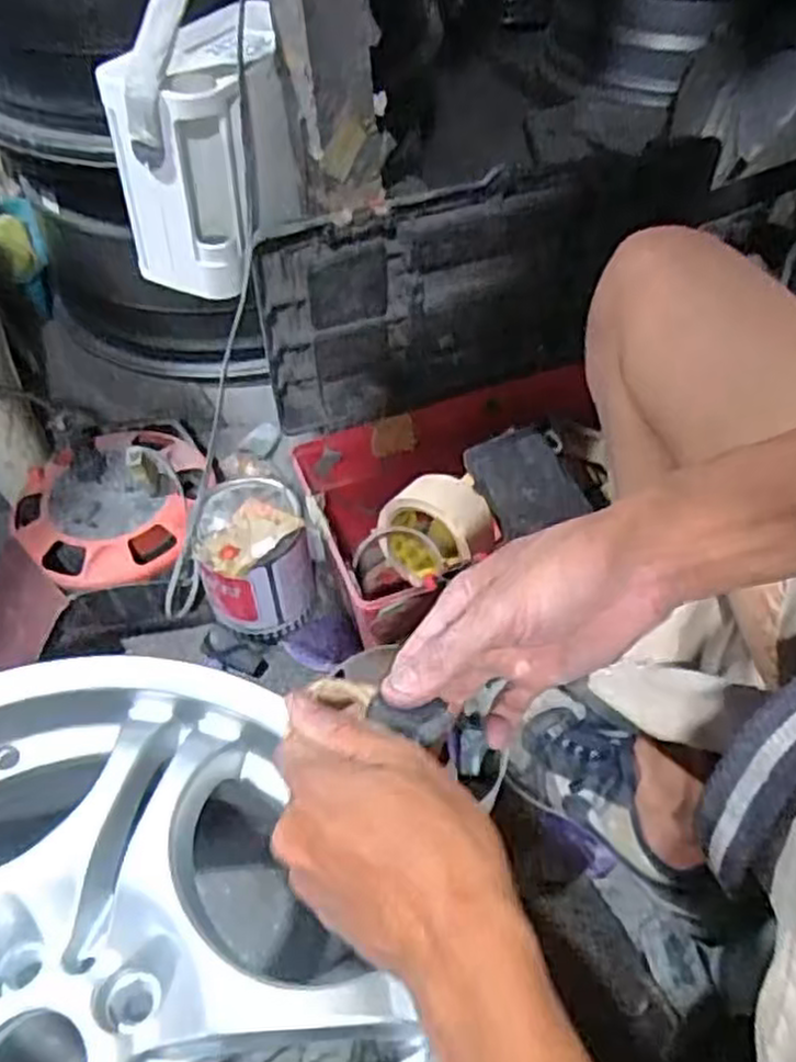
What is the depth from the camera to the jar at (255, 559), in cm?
75.9
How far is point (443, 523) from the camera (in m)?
0.71
